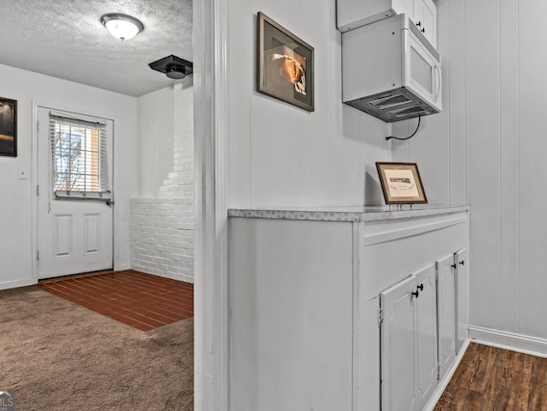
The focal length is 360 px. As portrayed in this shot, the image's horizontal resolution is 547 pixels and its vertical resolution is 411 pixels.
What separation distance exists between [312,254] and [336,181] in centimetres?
97

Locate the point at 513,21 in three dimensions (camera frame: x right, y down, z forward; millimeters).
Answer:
(1535, -1175, 2363)

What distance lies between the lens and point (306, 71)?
1.79 m

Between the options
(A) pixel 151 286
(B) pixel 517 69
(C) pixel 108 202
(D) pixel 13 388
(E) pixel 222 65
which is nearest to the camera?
(E) pixel 222 65

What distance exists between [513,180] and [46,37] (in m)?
3.92

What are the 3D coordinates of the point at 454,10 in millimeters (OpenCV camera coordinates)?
(1261, -1365, 2568)

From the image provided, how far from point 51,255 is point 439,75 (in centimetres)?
437

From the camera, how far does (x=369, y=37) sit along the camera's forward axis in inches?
79.5

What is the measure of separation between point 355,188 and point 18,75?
12.8 ft

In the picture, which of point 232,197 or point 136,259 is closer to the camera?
point 232,197

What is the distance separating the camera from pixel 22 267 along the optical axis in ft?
12.8

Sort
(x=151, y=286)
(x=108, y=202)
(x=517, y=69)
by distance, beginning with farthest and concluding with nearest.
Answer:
1. (x=108, y=202)
2. (x=151, y=286)
3. (x=517, y=69)

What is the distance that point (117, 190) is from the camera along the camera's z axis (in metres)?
4.77

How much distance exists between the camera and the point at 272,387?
128cm

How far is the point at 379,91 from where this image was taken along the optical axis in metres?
1.99

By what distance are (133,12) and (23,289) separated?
3.04m

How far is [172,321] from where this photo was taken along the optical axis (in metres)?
2.82

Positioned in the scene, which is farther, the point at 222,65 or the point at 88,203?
the point at 88,203

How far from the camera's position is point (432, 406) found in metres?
1.63

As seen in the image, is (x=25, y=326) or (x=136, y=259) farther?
(x=136, y=259)

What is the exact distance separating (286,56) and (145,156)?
3.67 metres

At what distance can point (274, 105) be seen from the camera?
5.27ft

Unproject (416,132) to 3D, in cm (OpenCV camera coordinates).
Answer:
(107, -55, 274)
